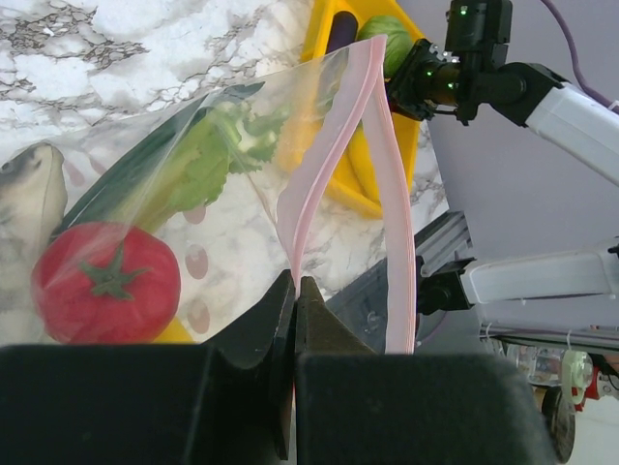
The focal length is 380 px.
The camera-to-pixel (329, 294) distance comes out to 58 centimetres.
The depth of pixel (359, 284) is 62 centimetres.
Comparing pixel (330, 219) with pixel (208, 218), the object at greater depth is pixel (330, 219).
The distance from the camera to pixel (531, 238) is 80 centimetres.
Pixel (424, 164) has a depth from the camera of 79 centimetres.
